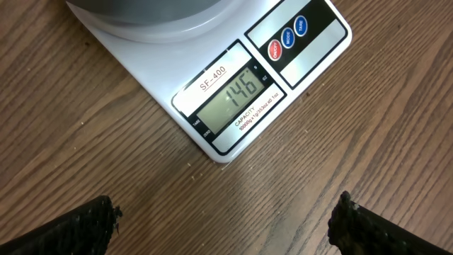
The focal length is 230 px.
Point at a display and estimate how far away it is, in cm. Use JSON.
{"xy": [244, 88], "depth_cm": 16.8}
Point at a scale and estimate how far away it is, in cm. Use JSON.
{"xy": [225, 63], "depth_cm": 16.6}
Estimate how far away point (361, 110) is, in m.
0.194
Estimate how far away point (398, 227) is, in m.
0.069
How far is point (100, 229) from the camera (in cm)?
8.7
